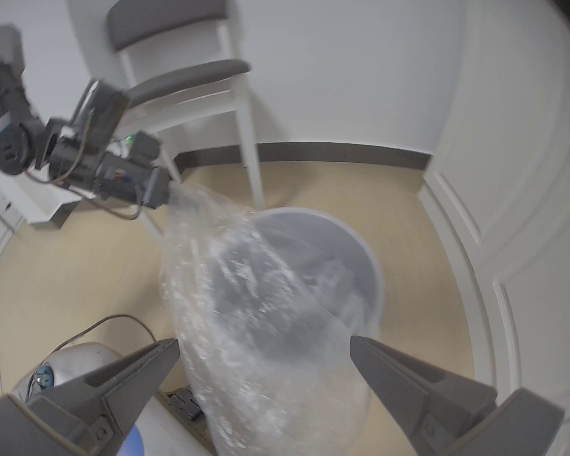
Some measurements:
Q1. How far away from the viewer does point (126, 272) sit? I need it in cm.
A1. Approx. 48 cm

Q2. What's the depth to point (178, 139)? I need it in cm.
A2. Approx. 75 cm

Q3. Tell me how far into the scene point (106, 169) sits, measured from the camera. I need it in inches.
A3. Approx. 6 in

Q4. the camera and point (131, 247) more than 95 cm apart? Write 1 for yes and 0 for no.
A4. 0

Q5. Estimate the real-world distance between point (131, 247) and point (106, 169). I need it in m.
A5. Approx. 0.54 m

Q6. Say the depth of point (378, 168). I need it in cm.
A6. Approx. 83 cm

